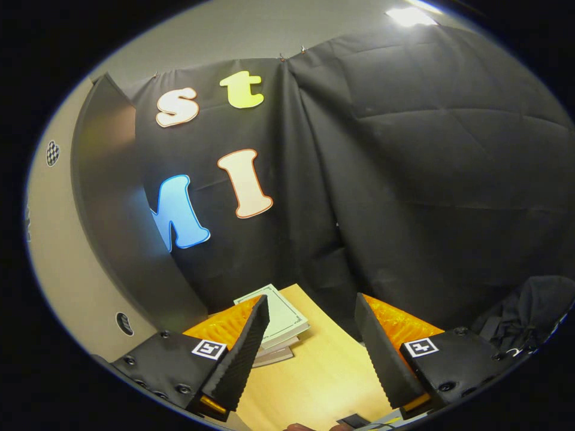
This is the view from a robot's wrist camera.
<question>What depth would a depth sensor at the camera report for pixel (208,152)? Reply in plain English.</question>
<answer>Pixel (208,152) appears at a camera distance of 702 millimeters.</answer>
<question>Which is nearest the camera out of pixel (351,179) and pixel (400,317)? Reply in plain English.</question>
<answer>Weighing pixel (351,179) against pixel (400,317) for camera distance, the nearer is pixel (400,317).</answer>
<question>Which is further off, pixel (320,240) or pixel (384,248)? Reply in plain English.</question>
<answer>Of pixel (320,240) and pixel (384,248), the one with the larger depth is pixel (320,240).</answer>
